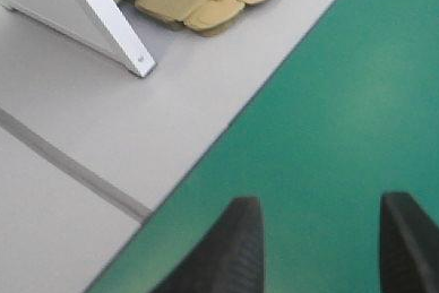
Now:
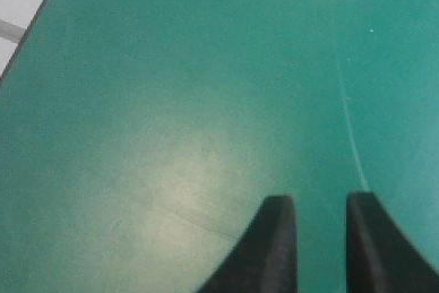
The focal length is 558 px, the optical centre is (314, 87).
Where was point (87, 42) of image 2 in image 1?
[206, 222]
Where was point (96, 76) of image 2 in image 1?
hidden
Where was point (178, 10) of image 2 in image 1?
[285, 209]
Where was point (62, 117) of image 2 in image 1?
hidden
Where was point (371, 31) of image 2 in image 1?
out of view
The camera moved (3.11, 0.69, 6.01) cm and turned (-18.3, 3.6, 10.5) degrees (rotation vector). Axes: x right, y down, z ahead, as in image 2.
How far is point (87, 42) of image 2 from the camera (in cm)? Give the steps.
Match in image 1: (206, 222)
Lens distortion: small
Corrected for the turn = (206, 222) rotated by (18.3, -3.6, -10.5) degrees = (183, 63)
Parallax in x = 183 - 87 = 96 px
Pixels from centre = 183 - 314 = -131 px
Depth = (focal length × move right - pixels from centre × move ahead) / parallax = (558 × 3.11 - (-131) × 6.01) / 96 = (1735.38 - (-787.31)) / 96 = 2522.69 / 96 = 26.3 cm
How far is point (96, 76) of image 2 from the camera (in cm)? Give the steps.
Match in image 1: hidden, so can't triangulate
Estimated depth ≈ 26.4 cm
